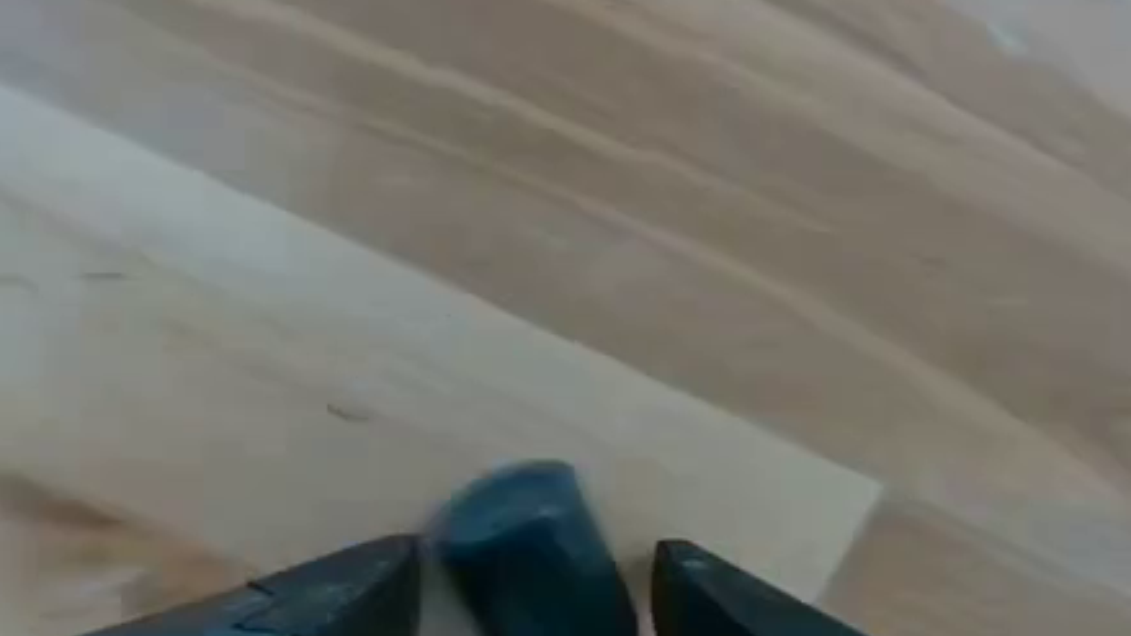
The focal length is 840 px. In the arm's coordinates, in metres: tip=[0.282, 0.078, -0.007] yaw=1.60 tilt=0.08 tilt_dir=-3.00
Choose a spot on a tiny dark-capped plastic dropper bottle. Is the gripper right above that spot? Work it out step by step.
Tiny dark-capped plastic dropper bottle: pixel (550, 629)
Going straight down, the gripper lands at: (545, 574)
Gap right in the picture: about 0.001 m
Gap up in the picture: about -0.008 m
Picture right, in the arm's axes = (cos(yaw), sin(yaw)) = (cos(1.60), sin(1.60)) = (-0.029, 1.000)
Picture up, in the arm's axes = (-sin(yaw), cos(yaw)) = (-1.000, -0.029)
Move = gap right * picture right + gap up * picture up = 0.001 * (-0.029, 1.000) + (-0.008) * (-1.000, -0.029) = (0.008, 0.001) m
Target = tip + move = (0.282, 0.078) + (0.008, 0.001) = (0.290, 0.079) m
Length of the move = sqrt(0.008^2 + 0.001^2) = 0.008 m
Lined up (within 0.02 m)? 0.008 < 0.02, so yes
